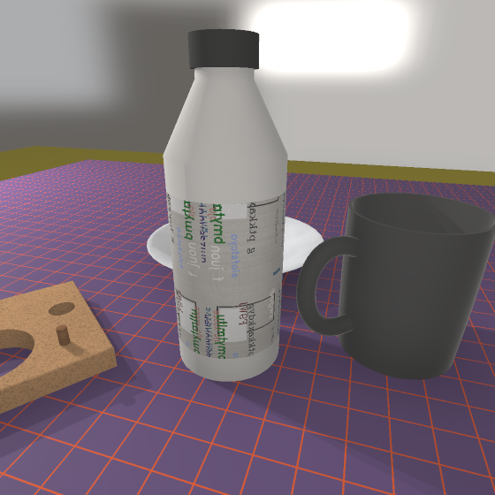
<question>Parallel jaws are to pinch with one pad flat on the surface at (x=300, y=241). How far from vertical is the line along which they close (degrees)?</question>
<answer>32 deg</answer>
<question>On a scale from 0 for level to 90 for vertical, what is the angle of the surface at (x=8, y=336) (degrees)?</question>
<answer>90 deg</answer>
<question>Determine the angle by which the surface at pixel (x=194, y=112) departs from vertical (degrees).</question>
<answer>27 deg</answer>
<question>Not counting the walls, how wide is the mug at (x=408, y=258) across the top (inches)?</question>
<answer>2.7 inches</answer>
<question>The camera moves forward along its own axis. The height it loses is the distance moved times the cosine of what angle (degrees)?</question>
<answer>67 deg</answer>
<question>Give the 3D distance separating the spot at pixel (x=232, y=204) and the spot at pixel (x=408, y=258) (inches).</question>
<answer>3.3 inches</answer>
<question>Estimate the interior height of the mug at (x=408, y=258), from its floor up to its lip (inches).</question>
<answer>3.0 inches</answer>
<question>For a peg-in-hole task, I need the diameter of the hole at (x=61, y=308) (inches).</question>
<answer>0.6 inches</answer>
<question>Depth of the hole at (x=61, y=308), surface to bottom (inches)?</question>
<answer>0.2 inches</answer>
